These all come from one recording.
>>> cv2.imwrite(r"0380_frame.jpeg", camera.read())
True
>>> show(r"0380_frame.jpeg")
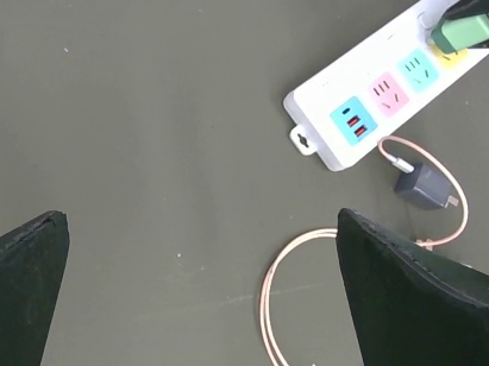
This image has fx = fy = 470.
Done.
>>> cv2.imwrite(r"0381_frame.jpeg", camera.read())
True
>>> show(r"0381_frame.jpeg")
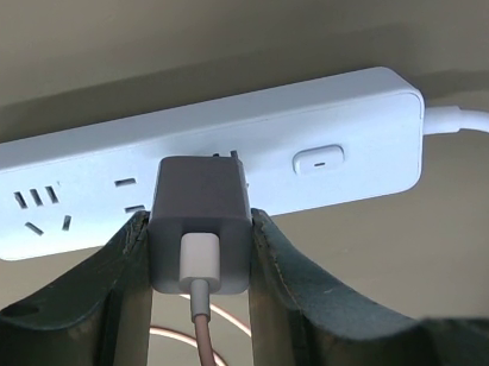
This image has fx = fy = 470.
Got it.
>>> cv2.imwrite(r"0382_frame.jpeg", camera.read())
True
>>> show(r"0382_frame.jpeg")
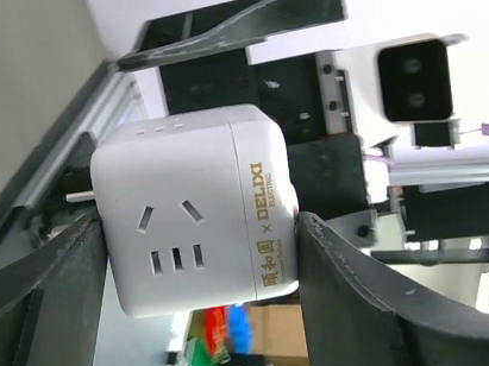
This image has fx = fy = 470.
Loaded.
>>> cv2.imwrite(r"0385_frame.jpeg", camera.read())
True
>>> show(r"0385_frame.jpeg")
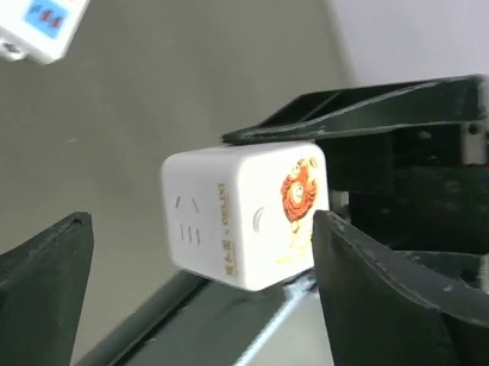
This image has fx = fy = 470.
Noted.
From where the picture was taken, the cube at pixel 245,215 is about 18.5 cm away.
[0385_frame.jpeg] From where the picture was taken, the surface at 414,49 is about 75.8 cm away.
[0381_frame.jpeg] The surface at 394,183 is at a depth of 18.2 cm.
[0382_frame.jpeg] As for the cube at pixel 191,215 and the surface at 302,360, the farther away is the surface at 302,360.
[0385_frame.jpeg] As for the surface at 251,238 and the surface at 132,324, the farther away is the surface at 132,324.
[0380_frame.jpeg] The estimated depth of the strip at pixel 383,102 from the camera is 40.9 cm.
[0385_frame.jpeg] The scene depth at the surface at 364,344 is 10.3 cm.
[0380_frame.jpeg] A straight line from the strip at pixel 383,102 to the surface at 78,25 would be 26.6 cm long.
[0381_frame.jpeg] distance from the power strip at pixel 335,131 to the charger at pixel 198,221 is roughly 6.6 cm
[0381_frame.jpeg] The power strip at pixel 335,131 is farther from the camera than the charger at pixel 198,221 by 3.9 cm.
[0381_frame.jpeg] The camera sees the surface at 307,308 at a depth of 7.5 cm.
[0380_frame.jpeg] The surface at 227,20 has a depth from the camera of 40.9 cm.
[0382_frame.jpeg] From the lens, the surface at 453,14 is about 70.4 cm away.
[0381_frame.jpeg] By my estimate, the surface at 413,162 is 17.7 cm from the camera.
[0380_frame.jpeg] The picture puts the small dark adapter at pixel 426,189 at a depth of 41.2 cm.
